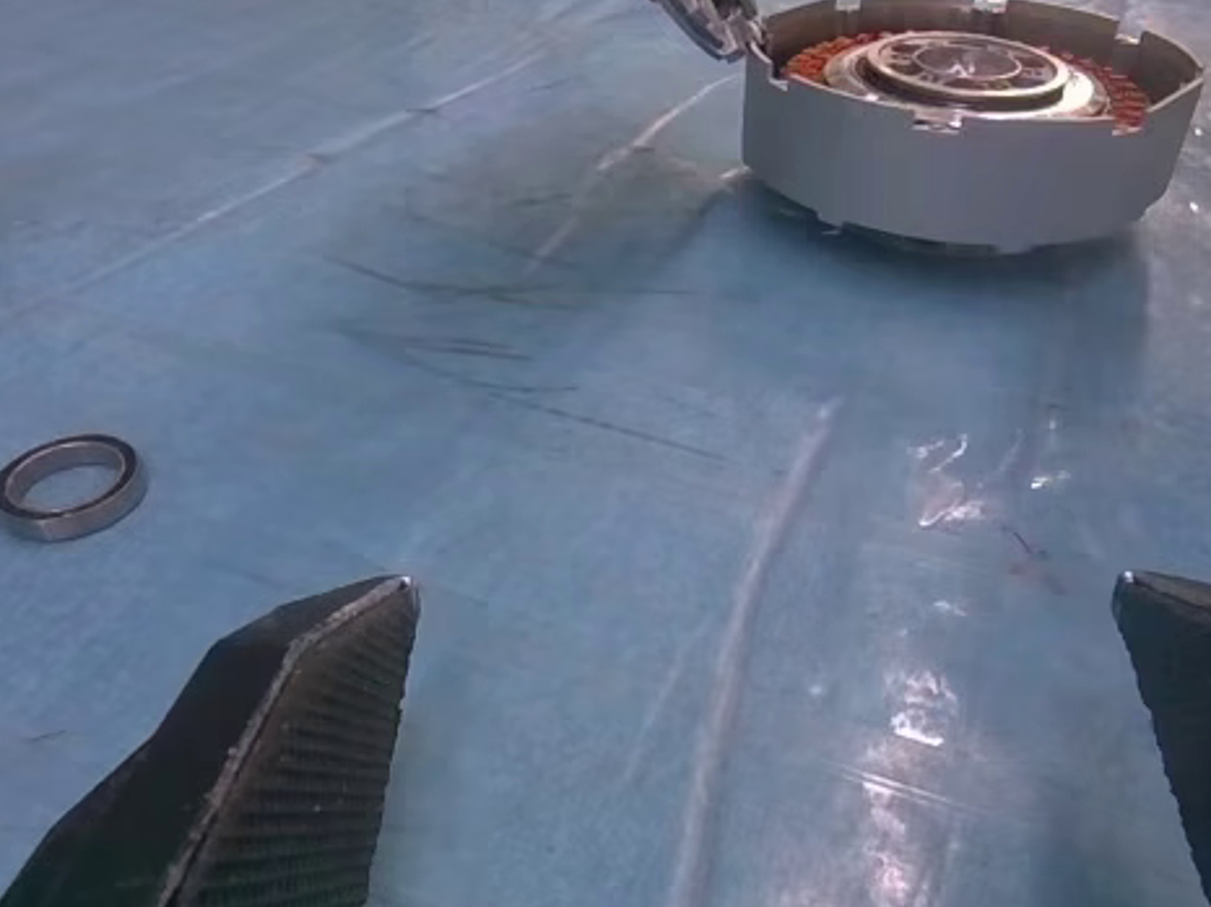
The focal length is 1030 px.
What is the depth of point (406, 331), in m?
0.183
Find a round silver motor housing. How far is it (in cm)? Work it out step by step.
Position in the image: (934, 172)
Opposite edges: (747, 90), (1180, 146)
Size in pixels = √((1180 - 747)² + (146 - 90)²) = 437 px
Actual size ≈ 8.4 cm
Distance = focal length · actual size / size in pixels = 1030 · 8.4 / 437 = 19.8 cm
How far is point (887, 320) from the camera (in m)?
0.189
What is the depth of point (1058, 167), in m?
0.183
